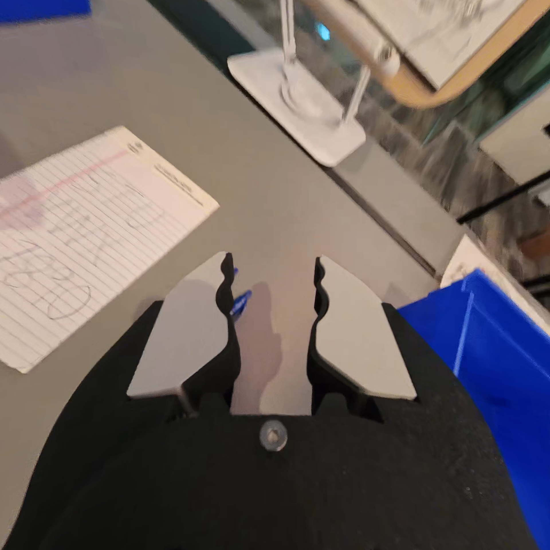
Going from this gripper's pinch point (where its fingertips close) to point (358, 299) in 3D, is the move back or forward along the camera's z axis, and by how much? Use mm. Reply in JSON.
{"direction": "back", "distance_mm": 50}

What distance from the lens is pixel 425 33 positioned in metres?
0.214

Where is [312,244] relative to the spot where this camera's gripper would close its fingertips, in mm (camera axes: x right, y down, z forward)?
(47, -27, 143)

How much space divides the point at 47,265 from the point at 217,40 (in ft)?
1.370

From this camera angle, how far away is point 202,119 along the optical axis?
292 mm

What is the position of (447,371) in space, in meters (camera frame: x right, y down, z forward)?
(0.050, 0.028, 0.066)

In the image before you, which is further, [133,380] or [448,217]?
[448,217]

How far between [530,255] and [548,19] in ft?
12.520

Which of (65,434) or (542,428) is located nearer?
(65,434)

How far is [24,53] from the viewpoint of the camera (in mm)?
233

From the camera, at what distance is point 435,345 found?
0.611ft

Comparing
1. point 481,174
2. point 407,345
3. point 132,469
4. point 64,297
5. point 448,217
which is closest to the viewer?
point 132,469

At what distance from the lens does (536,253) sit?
2146 millimetres

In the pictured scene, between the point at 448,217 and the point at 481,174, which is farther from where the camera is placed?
the point at 481,174

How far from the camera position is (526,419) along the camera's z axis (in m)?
0.267

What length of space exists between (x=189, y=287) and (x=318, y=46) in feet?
10.173

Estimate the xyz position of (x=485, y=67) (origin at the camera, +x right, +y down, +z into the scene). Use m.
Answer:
(0.192, -0.190, 0.211)

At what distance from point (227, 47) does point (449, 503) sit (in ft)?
1.737

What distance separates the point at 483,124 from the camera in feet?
10.693

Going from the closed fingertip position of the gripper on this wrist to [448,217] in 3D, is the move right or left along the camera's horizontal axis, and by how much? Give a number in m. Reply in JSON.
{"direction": "right", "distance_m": 0.335}

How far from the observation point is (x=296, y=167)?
12.92 inches

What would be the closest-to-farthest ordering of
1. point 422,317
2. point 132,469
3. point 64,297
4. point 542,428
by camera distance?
point 132,469
point 64,297
point 422,317
point 542,428

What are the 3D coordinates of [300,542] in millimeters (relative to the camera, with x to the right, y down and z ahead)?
(4, 42, 36)

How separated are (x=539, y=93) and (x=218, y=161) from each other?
3930mm

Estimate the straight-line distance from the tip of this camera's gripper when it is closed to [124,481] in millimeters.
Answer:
115

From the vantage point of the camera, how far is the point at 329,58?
2.217 metres

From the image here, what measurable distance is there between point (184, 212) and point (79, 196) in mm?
86
